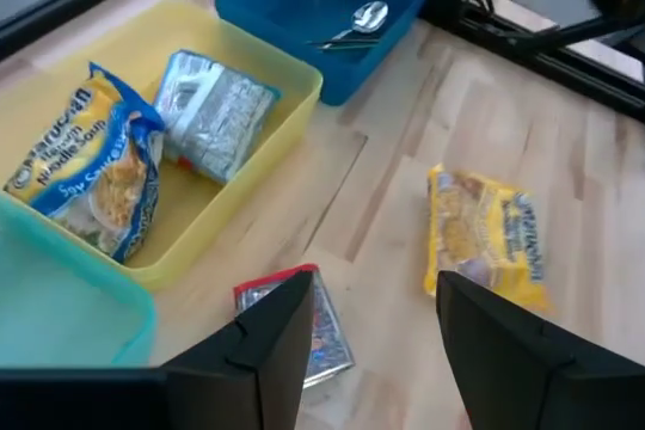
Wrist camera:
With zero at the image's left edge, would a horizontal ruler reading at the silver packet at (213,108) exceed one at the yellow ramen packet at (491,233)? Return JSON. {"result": "no"}
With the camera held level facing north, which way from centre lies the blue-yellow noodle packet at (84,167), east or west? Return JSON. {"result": "west"}
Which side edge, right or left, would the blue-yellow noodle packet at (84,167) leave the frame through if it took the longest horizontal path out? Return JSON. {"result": "right"}
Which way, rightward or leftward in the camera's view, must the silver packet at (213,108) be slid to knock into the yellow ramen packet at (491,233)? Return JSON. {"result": "rightward"}
